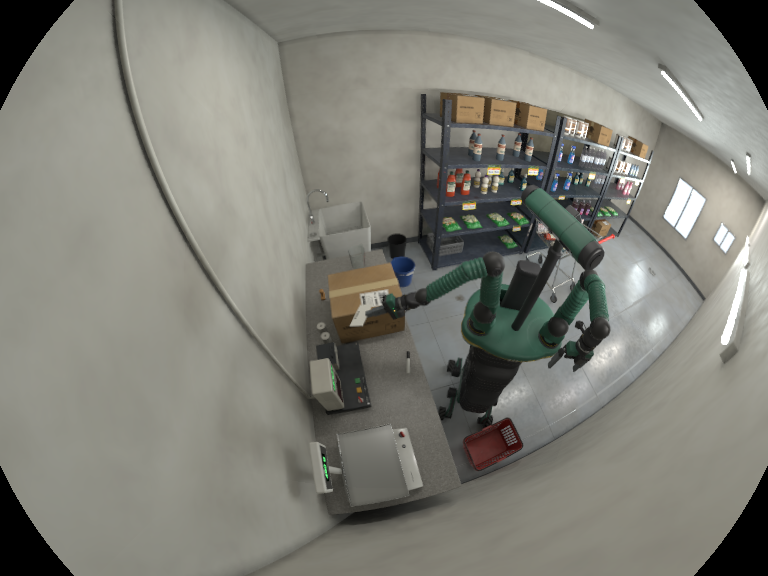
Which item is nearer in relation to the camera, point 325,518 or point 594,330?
point 594,330

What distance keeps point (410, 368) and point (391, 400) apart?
0.680 ft

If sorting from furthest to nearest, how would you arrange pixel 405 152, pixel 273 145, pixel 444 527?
pixel 405 152, pixel 273 145, pixel 444 527

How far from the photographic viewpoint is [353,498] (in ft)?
2.61

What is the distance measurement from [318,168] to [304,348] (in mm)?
1987

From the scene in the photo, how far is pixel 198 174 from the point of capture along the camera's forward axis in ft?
1.60

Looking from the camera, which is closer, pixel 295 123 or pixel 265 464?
pixel 265 464

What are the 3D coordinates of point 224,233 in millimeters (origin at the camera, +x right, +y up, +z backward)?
(-467, 160, -635)

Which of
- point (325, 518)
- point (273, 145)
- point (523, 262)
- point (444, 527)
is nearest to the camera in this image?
point (444, 527)

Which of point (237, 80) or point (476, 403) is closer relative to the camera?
point (237, 80)

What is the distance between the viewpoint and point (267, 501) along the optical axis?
45.0 cm

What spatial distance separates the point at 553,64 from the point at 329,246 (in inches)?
142.44

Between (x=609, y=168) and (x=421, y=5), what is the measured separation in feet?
11.39

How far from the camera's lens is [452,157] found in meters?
2.29

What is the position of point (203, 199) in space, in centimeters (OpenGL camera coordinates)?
(-46.8, 22.9, -51.8)

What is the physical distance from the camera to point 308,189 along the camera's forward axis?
2.63 meters

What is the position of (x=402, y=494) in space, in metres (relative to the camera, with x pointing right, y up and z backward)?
(0.076, -0.844, -0.802)

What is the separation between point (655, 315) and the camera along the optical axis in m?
2.29

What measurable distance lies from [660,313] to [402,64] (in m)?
4.95

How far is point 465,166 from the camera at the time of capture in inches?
84.99

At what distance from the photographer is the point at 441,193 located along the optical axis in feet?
7.66

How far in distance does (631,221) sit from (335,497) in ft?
24.95

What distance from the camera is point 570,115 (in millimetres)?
2333
